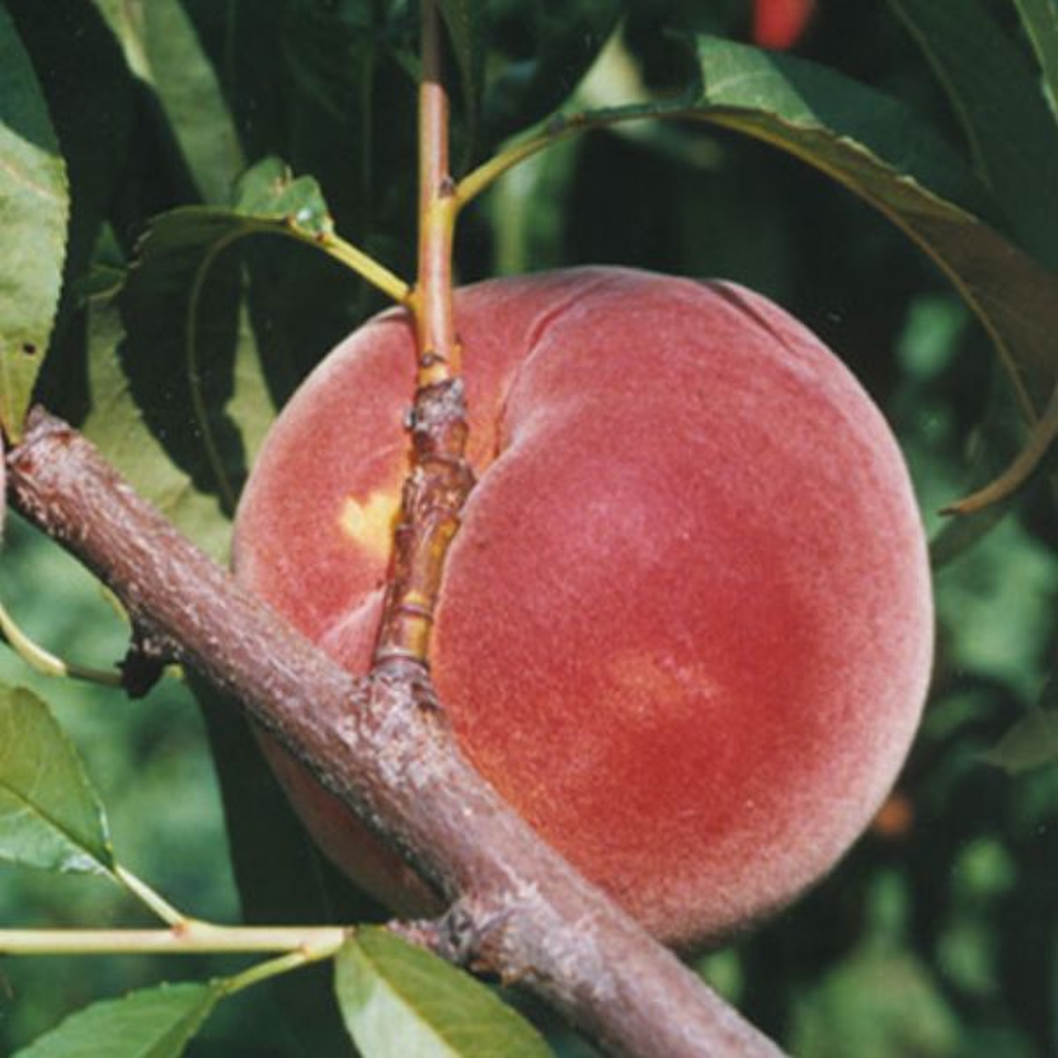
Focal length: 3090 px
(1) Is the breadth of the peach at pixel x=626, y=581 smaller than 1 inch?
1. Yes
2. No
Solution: 2. No
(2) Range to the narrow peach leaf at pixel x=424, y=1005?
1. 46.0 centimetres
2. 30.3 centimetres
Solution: 2. 30.3 centimetres
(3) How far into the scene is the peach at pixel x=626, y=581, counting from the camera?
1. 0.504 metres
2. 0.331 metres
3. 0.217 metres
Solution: 2. 0.331 metres
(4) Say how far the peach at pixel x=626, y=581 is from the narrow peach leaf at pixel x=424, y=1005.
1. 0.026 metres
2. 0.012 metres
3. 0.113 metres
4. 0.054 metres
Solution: 4. 0.054 metres
